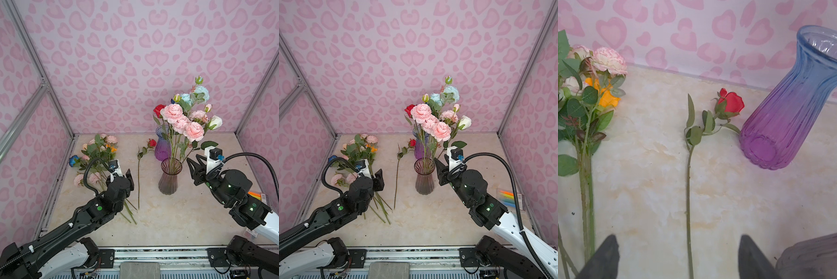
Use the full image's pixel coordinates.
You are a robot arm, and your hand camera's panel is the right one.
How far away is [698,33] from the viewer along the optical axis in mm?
519

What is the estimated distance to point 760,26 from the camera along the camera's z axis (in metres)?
0.517

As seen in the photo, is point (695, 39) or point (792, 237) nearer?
point (792, 237)

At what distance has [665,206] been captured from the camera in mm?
342

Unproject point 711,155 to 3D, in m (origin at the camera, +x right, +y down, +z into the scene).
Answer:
(0.024, 0.027, 0.425)

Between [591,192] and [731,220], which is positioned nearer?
[591,192]

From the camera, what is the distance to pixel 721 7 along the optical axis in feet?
1.581

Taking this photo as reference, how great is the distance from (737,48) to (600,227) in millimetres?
472

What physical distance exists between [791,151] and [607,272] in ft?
1.238

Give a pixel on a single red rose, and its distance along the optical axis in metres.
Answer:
(731, 102), 0.464 metres

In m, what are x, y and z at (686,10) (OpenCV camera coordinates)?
(-0.025, -0.272, 0.479)

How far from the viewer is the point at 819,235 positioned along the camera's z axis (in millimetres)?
386

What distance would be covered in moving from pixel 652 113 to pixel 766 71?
0.340 m

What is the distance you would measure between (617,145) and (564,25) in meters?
0.332

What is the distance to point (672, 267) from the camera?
0.297m

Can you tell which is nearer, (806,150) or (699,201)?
(699,201)

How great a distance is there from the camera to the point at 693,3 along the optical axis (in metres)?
0.470

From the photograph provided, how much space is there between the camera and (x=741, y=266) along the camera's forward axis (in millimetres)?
94
